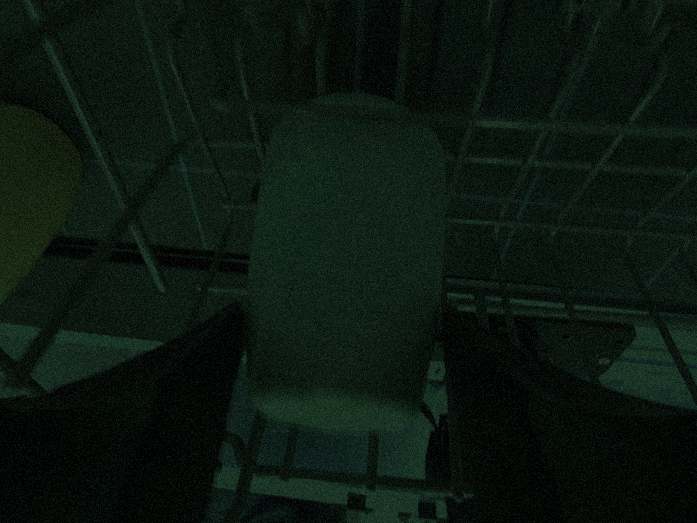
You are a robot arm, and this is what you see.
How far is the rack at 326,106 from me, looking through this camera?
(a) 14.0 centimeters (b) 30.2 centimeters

(a)

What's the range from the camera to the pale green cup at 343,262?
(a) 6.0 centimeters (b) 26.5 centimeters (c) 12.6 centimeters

(c)

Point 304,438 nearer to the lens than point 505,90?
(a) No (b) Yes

(a)

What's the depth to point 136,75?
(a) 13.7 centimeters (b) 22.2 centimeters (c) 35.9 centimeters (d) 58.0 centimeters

(b)

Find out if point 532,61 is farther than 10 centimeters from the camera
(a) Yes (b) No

(a)

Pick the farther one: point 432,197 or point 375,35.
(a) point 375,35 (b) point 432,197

(a)

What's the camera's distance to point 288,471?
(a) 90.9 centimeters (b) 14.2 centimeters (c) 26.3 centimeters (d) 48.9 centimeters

(b)

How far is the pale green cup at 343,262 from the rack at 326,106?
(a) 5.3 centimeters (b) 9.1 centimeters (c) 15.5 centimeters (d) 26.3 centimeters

(a)

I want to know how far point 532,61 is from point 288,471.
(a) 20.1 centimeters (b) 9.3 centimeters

(a)

